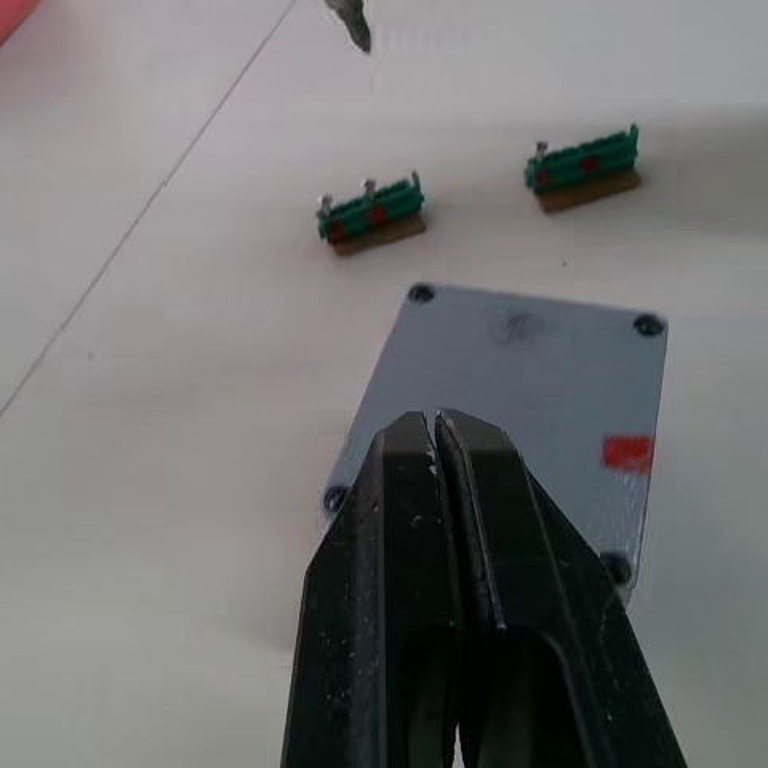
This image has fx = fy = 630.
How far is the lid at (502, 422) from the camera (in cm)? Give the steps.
Actual size ≈ 7.0 cm
Edge pixels: (365, 390), (651, 458)
Size in pixels = √((651 - 365)² + (458 - 390)²) = 294 px
Distance = focal length × actual size / size in pixels = 630 × 7.0 / 294 = 15.0 cm
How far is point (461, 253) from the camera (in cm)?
26.7
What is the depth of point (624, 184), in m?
0.269
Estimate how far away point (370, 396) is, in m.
0.164
